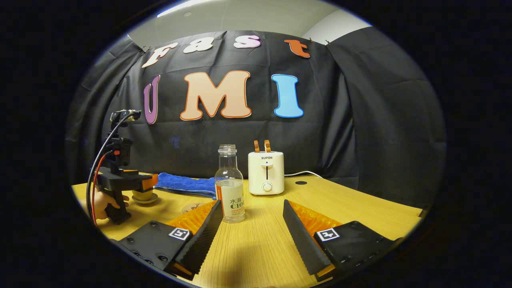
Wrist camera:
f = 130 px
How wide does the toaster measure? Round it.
13 centimeters
